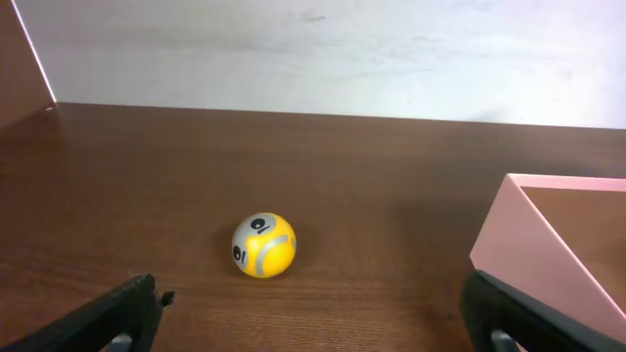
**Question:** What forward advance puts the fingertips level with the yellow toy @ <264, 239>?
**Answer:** About 15 cm

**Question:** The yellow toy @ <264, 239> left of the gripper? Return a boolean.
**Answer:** True

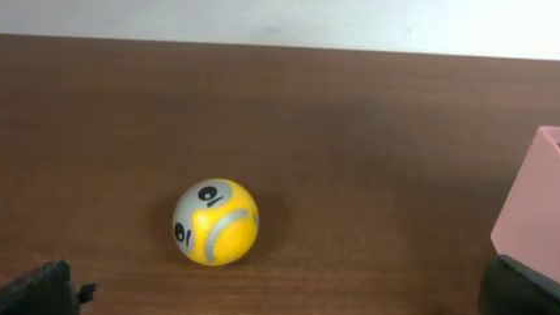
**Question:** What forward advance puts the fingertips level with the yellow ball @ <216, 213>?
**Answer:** About 15 cm

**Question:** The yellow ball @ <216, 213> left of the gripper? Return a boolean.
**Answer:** True

